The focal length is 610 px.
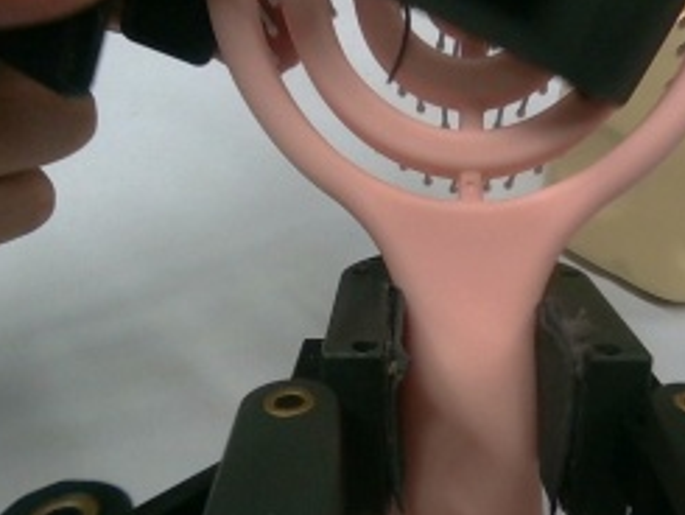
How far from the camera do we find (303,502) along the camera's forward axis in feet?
0.176

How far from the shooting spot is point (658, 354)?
0.218 meters

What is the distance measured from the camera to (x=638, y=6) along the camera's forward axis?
6.2 cm

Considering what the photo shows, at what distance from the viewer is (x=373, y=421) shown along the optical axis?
6.8 cm

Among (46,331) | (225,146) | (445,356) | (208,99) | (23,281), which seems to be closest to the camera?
(445,356)

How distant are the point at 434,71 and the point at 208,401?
172mm

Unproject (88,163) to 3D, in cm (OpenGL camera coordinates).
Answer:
(-13.4, 4.9, -33.7)

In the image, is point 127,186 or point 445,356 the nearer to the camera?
point 445,356

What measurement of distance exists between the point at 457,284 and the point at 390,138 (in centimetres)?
2.0

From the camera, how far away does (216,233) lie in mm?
288

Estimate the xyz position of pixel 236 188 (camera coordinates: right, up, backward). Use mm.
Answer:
(-52, 34, -312)

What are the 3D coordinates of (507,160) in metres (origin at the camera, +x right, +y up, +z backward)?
(0.020, 0.012, -0.073)

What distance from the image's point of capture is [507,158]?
0.073m

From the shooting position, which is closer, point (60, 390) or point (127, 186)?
point (60, 390)

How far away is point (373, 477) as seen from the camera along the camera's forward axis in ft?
0.229

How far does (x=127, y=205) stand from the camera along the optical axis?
0.308m

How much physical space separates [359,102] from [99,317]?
0.210 m

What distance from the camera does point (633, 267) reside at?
0.228 meters

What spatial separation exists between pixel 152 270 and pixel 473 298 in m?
0.222

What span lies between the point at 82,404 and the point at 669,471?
0.210 metres

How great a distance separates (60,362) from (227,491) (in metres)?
0.207

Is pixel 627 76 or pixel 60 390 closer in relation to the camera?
pixel 627 76

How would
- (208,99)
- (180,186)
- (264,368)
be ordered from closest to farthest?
(264,368) → (180,186) → (208,99)
